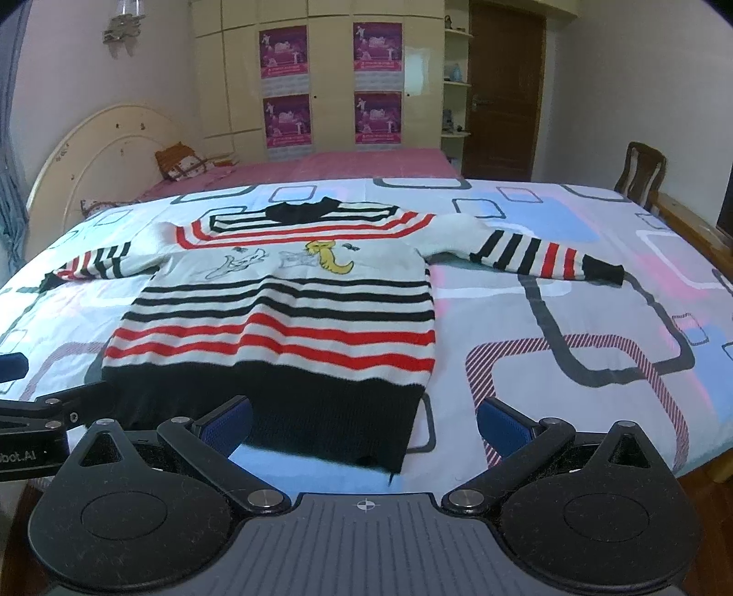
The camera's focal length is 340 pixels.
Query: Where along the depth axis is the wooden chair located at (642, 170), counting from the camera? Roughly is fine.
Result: 1621 mm
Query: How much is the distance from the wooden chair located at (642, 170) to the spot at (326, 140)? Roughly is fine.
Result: 2460 mm
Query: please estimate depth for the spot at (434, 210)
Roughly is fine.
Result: 666 mm
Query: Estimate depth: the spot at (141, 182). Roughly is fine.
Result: 1600 mm
